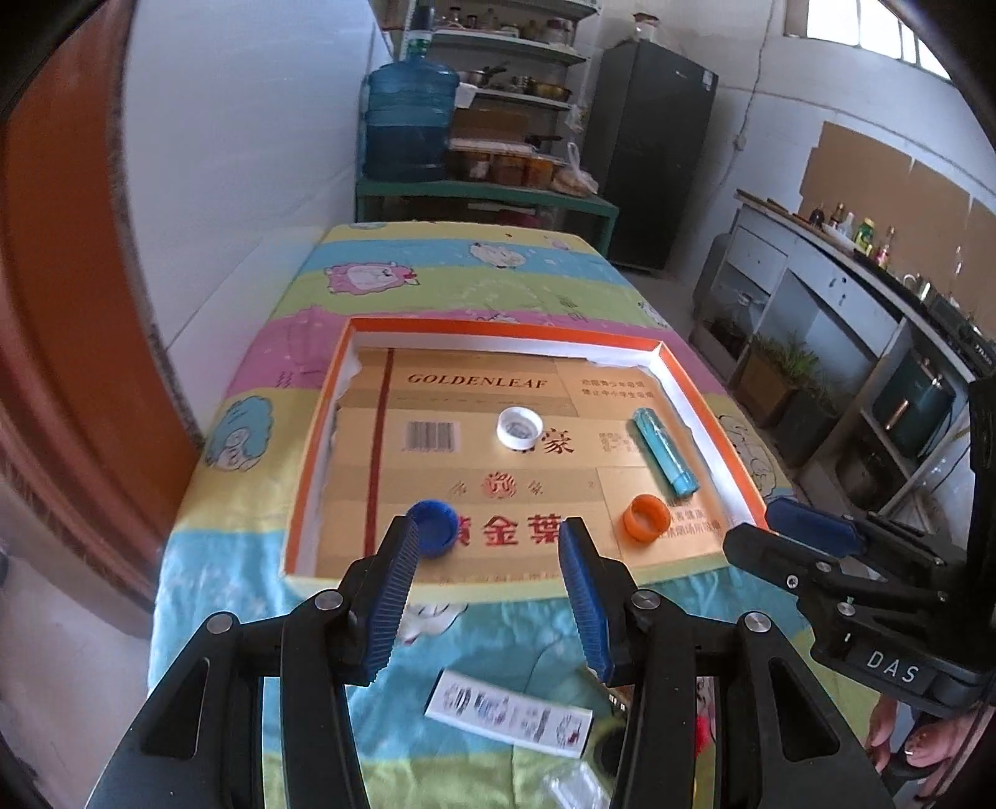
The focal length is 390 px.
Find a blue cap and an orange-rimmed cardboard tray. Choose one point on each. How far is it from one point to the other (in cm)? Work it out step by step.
Blue cap: pixel (437, 521), depth ~ 20.6 cm
Orange-rimmed cardboard tray: pixel (403, 428), depth ~ 25.6 cm
Offset in the image plane ~ 5.9 cm
Depth offset = 25.6 - 20.6 = 5.0 cm
Distance = sqrt(offset in the image plane**2 + depth offset**2) = sqrt(5.9**2 + 5.0**2) = 7.7 cm
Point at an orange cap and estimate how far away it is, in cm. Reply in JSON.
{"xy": [648, 518], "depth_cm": 23.3}
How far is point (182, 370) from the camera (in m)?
0.203
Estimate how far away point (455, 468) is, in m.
0.243
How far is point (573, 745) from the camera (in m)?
0.129
